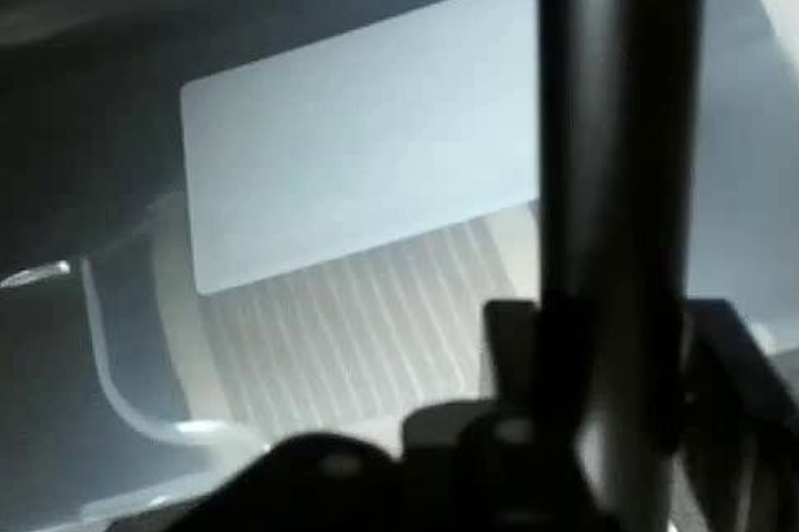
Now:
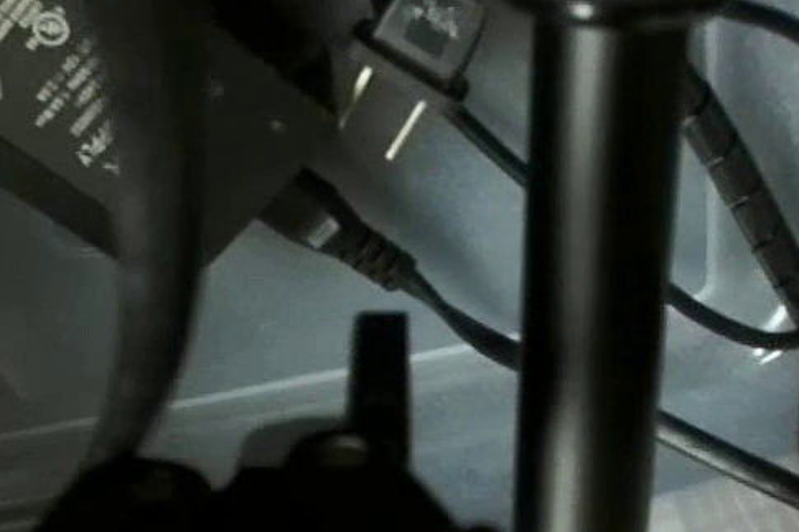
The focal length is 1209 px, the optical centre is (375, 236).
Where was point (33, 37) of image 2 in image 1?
out of view
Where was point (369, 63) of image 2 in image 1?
out of view
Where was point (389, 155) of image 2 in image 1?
out of view
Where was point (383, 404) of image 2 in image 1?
on the gripper
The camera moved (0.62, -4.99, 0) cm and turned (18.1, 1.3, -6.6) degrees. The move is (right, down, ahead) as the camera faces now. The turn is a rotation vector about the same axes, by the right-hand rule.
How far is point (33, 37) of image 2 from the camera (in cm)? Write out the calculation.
Match in image 1: out of view, so can't triangulate
Depth ≈ 19.5 cm
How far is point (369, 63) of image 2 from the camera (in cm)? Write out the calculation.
Match in image 1: out of view, so can't triangulate
Depth ≈ 21.8 cm
